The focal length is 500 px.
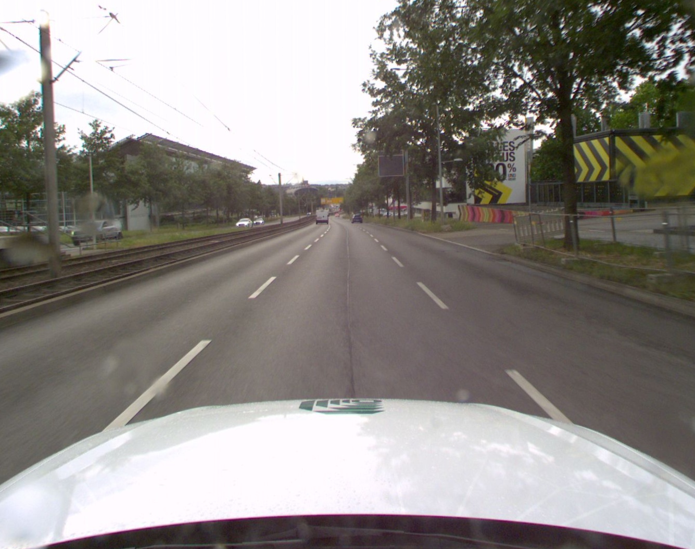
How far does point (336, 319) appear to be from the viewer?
7251mm

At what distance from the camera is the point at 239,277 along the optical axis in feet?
39.2

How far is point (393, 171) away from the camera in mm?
47244

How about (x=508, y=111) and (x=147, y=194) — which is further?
(x=147, y=194)

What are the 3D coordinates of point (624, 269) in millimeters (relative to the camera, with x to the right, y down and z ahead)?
(5531, -131, 10322)

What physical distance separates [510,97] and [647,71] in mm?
4024

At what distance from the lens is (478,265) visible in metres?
13.9

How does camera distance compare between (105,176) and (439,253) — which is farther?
(105,176)

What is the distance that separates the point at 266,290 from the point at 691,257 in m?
9.17

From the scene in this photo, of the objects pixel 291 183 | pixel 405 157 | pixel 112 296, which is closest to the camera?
pixel 112 296

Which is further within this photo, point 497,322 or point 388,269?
point 388,269

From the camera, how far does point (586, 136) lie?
43.7 m

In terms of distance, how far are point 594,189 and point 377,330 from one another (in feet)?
118

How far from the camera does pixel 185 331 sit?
21.9 ft

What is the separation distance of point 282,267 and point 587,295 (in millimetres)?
7791

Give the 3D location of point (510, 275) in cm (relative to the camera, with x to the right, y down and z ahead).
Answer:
(368, -2, 1162)

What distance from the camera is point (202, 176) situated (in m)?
74.7

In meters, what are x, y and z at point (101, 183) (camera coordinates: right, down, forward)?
(-23.50, -8.59, 46.90)

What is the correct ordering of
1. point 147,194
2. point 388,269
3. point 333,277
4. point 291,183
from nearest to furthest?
point 333,277
point 388,269
point 147,194
point 291,183

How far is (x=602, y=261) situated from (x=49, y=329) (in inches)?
419

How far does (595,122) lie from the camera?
54715 millimetres

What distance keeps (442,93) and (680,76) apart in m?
6.17

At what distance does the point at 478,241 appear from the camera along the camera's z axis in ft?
73.9
